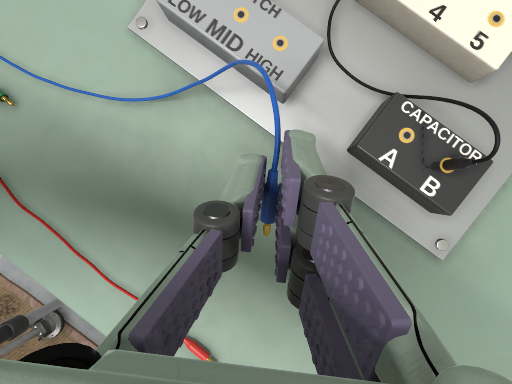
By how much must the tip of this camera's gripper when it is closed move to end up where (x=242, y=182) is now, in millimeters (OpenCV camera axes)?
(-12, -3, -16)

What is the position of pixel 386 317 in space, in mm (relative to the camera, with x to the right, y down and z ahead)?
(22, 21, 51)

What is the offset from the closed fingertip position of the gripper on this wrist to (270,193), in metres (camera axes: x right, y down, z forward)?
(0.000, 0.001, 0.011)

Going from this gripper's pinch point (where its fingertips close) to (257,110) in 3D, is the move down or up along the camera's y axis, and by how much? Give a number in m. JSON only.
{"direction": "up", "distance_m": 0.068}

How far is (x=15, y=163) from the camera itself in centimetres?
27.1

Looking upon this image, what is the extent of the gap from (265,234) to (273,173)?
0.114 ft

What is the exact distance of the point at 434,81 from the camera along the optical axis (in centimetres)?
24.8

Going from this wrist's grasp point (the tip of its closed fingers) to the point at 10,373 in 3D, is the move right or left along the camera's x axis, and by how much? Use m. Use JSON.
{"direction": "left", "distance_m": 0.035}

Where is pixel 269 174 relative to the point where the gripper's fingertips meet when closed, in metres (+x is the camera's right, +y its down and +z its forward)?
(0.000, -0.007, 0.009)

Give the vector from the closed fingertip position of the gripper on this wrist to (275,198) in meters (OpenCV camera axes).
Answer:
(0.003, 0.004, 0.013)

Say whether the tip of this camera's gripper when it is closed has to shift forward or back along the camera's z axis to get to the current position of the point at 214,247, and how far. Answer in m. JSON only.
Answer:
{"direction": "back", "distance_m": 0.045}

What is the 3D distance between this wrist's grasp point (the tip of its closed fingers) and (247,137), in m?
0.14

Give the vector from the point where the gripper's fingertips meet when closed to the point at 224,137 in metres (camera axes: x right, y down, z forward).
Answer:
(-0.034, -0.046, 0.131)

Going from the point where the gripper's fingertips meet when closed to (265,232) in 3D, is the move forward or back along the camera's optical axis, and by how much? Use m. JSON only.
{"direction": "forward", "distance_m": 0.025}

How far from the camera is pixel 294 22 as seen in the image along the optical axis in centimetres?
22.3

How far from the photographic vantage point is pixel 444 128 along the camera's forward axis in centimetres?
21.9

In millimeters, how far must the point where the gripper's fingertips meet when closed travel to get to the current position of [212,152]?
143

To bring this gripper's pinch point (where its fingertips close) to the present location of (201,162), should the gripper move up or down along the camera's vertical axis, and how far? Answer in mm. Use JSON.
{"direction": "up", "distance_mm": 25}
